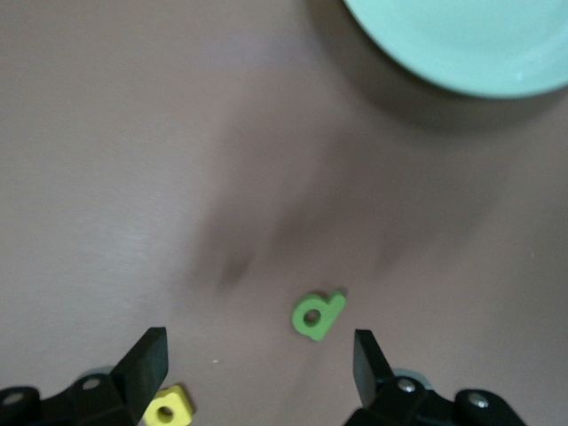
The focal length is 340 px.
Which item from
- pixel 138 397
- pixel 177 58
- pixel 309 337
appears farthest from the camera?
pixel 309 337

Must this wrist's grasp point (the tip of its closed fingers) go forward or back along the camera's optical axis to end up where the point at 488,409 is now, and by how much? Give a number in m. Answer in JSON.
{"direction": "back", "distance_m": 0.070}

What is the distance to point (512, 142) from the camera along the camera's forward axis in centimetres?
20.5

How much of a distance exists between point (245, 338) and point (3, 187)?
0.161 m

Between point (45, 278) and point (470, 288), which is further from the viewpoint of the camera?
point (470, 288)

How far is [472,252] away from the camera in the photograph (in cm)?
21.4

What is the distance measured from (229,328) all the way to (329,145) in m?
0.125

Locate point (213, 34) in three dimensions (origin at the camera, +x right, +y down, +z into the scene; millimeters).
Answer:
(-40, -98, 185)

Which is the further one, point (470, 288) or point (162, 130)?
point (470, 288)

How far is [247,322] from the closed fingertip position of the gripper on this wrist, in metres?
0.047

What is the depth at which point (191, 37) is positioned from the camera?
18.5cm

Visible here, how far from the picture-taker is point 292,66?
190mm

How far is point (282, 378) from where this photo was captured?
0.707 ft

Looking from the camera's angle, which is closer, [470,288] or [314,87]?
[314,87]

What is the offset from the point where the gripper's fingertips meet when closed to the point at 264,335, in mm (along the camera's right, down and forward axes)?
(-3, 14, 47)

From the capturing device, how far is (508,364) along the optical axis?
22.7 centimetres

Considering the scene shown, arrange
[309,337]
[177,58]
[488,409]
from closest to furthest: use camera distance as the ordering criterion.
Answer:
1. [488,409]
2. [177,58]
3. [309,337]

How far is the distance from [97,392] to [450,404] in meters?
0.108

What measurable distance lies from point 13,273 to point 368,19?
0.238m

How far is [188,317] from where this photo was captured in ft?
0.675

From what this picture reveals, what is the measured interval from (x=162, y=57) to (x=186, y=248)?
0.349 ft

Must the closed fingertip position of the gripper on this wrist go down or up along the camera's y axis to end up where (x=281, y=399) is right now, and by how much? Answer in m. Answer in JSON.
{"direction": "down", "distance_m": 0.058}

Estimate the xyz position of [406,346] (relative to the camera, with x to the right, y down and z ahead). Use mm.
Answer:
(77, 85, 219)

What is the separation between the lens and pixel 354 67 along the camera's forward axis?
193 mm

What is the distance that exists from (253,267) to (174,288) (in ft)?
0.159

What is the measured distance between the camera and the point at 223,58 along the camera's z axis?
18.8 centimetres

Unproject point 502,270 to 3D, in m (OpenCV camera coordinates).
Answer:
(0.138, 0.036, 0.217)
